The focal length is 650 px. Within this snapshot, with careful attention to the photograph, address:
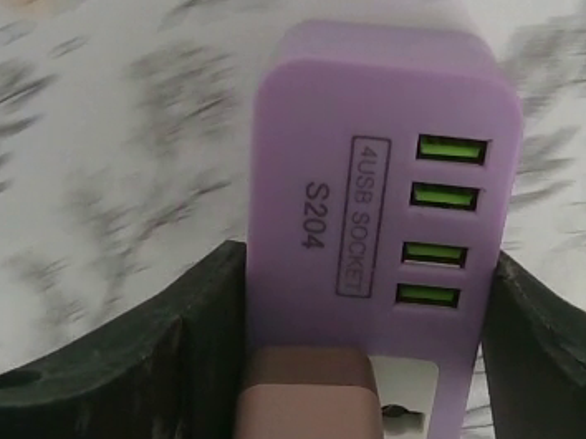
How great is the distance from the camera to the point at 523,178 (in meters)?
0.151

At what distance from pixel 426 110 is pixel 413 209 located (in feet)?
0.064

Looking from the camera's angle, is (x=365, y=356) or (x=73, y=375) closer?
(x=73, y=375)

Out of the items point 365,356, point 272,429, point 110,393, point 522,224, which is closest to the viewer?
point 110,393

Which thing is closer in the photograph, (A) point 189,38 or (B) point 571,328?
(B) point 571,328

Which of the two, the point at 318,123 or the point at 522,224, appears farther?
the point at 522,224

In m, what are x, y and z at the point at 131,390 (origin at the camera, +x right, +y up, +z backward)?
(-0.018, -0.020, -0.078)

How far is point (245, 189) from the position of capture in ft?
0.511

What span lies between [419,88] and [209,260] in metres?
0.055

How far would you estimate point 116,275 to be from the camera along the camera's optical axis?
168mm

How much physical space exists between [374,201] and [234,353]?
0.042m

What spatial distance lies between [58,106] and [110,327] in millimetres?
69

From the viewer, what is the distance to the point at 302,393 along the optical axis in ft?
0.381

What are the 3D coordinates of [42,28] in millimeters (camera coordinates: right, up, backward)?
(-53, 41, -141)

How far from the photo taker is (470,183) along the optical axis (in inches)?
4.58

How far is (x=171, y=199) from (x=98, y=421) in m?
0.093

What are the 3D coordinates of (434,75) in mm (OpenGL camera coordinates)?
(24, 25, -108)

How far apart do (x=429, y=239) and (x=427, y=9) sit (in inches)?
1.99

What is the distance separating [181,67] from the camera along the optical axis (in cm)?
14.3

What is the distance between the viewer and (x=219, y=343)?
0.119 meters

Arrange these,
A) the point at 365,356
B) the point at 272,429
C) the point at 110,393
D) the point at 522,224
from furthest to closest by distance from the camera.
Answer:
the point at 522,224, the point at 365,356, the point at 272,429, the point at 110,393

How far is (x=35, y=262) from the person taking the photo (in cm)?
16.8

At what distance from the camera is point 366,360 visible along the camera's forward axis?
132mm
